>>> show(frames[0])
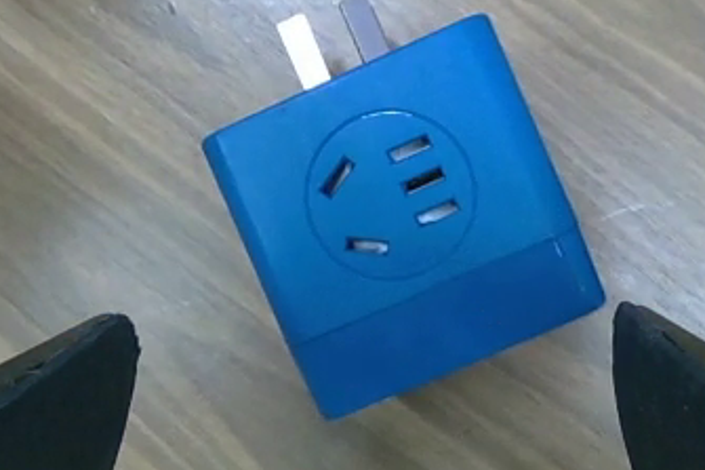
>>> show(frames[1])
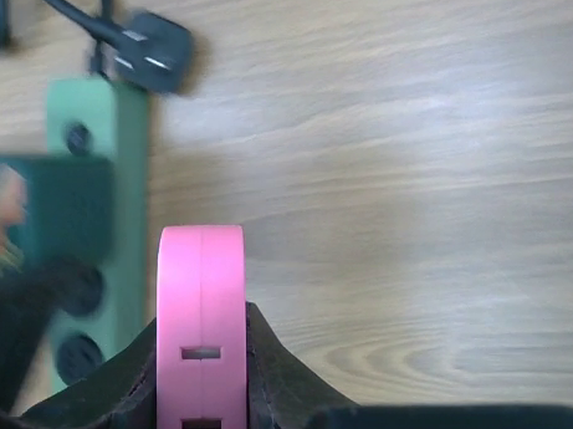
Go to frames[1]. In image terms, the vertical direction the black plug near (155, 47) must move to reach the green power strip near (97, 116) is down.
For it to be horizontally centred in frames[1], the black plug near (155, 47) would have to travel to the right.
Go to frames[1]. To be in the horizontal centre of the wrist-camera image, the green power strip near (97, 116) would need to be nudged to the right.
